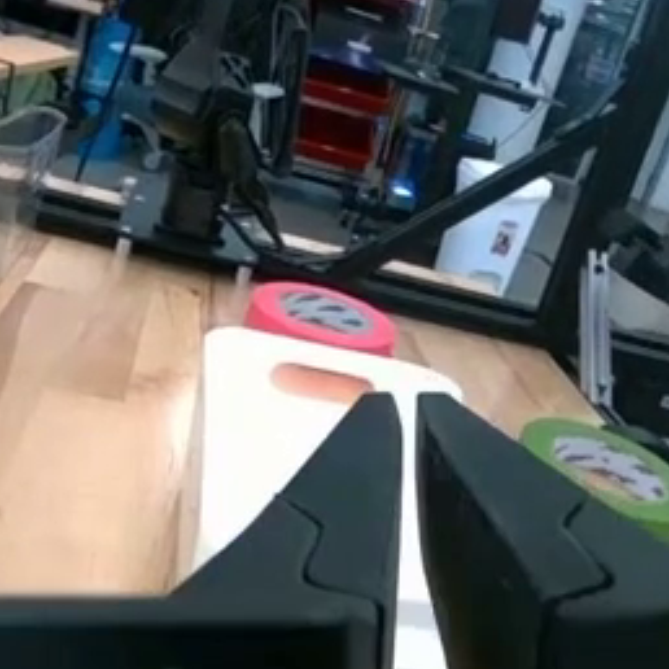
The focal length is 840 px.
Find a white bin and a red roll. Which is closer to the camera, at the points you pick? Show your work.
White bin: pixel (486, 242), depth ≈ 364.7 cm
Red roll: pixel (294, 309), depth ≈ 65.4 cm
Compare the depths: 65.4 < 364.7
Closer: red roll
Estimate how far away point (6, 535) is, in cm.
36.8
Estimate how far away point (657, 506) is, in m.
0.52
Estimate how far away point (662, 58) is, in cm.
73.4
